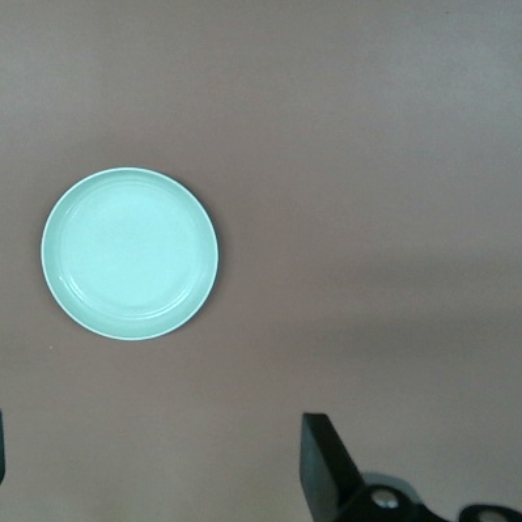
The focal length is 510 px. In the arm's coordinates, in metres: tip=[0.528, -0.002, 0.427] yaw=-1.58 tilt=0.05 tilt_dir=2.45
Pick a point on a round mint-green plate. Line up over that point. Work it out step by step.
Round mint-green plate: pixel (130, 251)
Spot straight below the gripper: (188, 235)
Error right in the picture ≈ -0.069 m
Error up in the picture ≈ -0.019 m
Picture right, in the arm's axes = (cos(yaw), sin(yaw)) = (cos(-1.58), sin(-1.58)) = (-0.009, -1.000)
Picture up, in the arm's axes = (-sin(yaw), cos(yaw)) = (1.000, -0.009)
Move = error right · picture right + error up · picture up = -0.069 · (-0.009, -1.000) + (-0.019) · (1.000, -0.009) = (-0.018, 0.069) m
Target = tip + move = (0.528, -0.002) + (-0.018, 0.069) = (0.510, 0.067) m
Distance to move = √((-0.018)² + 0.069²) = 0.071 m
Lined up to begin with (within 0.02 m)? 0.071 ≥ 0.02, so no
